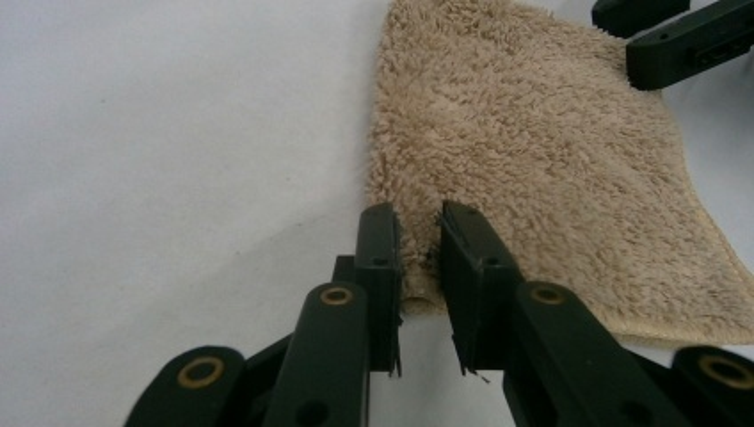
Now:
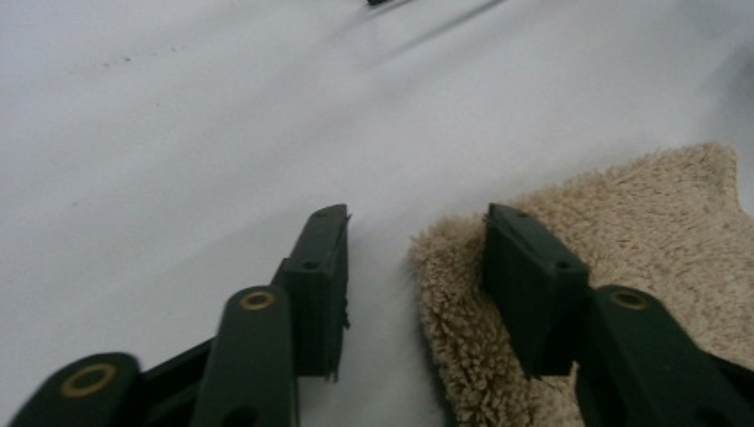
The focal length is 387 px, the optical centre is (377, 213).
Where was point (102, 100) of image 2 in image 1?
out of view
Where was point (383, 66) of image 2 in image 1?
out of view
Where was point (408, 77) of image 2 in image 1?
out of view
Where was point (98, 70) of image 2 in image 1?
out of view
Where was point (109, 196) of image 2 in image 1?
out of view
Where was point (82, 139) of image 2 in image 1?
out of view
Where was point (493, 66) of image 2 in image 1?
out of view
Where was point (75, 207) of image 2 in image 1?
out of view
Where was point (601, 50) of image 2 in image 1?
out of view
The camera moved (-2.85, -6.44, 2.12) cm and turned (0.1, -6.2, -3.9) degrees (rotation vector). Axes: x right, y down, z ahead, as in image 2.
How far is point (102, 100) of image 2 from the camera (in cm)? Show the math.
Match in image 1: out of view, so can't triangulate
Estimated depth ≈ 12.2 cm
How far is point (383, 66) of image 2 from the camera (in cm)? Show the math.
Match in image 1: out of view, so can't triangulate
Estimated depth ≈ 14.8 cm
